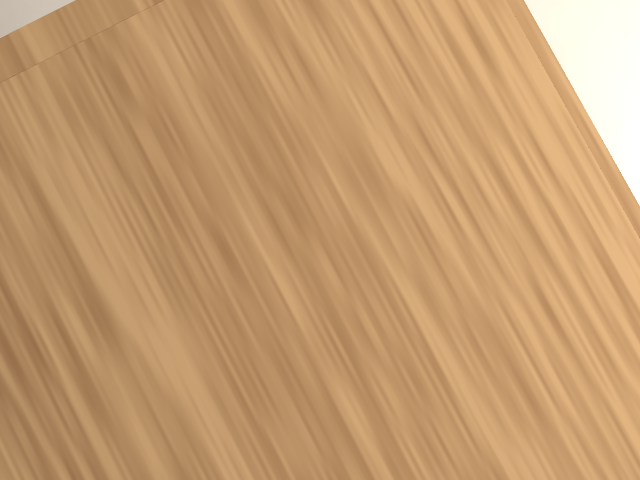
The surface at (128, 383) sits 27 cm from the camera.
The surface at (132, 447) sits 27 cm from the camera.
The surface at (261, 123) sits 27 cm from the camera.
